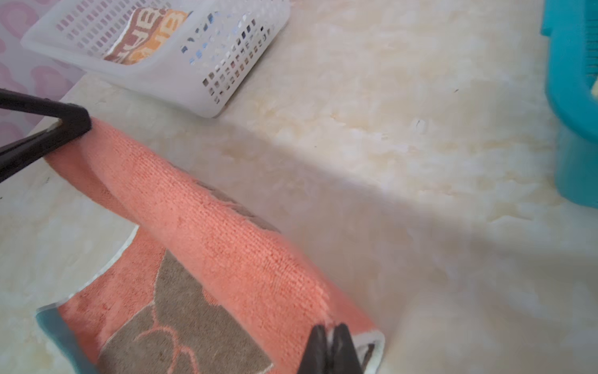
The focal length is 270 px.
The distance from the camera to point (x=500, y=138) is 20.1 centimetres.
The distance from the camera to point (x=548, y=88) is 10.2 centimetres.
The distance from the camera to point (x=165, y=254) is 28.2 centimetres.
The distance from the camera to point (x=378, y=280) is 19.3 centimetres.
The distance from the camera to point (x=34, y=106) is 19.2 centimetres.
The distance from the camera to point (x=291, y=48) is 36.1 centimetres.
